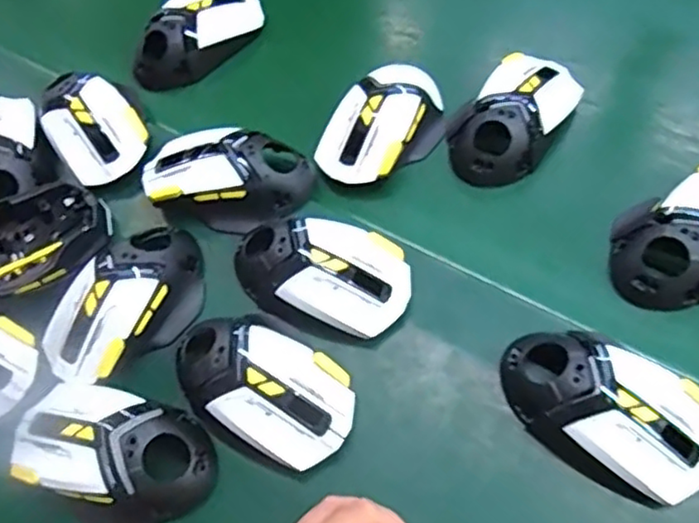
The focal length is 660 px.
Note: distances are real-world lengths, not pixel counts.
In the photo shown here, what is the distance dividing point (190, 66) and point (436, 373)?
12.68 inches

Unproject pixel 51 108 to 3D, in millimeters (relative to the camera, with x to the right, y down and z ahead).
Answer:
(-222, -114, 490)

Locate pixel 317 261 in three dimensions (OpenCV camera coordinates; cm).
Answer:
(-2.0, 0.0, 40.6)

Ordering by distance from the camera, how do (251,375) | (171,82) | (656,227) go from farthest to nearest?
(171,82), (656,227), (251,375)

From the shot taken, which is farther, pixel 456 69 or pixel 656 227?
pixel 456 69

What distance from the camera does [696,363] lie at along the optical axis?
0.405 meters

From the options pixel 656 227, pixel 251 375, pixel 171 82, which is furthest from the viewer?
pixel 171 82

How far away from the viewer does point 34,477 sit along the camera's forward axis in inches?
14.47

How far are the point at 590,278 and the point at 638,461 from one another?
5.72 inches

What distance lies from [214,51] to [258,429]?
0.321 metres

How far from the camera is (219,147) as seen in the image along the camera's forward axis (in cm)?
45.4

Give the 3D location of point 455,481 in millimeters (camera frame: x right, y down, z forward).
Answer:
(60, 124, 371)

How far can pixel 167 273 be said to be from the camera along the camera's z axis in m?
0.423

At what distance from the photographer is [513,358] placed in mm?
388

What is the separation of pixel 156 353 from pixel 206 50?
0.840 feet

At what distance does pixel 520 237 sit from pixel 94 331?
0.965 ft

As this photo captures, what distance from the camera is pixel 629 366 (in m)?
0.360

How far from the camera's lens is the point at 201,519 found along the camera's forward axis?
0.376 m

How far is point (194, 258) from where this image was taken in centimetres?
44.6

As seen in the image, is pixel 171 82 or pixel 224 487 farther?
pixel 171 82

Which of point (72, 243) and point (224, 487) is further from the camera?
point (72, 243)

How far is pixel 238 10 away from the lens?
1.806ft

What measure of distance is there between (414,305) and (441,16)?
0.345 metres
